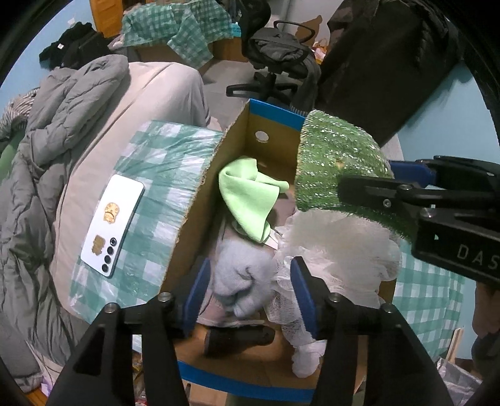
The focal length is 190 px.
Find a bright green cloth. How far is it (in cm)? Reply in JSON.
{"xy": [249, 193], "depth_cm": 20.5}
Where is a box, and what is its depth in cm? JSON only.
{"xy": [259, 372], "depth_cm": 16.3}
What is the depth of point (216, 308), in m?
0.185
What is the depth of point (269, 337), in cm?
21.3
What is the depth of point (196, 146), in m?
0.311
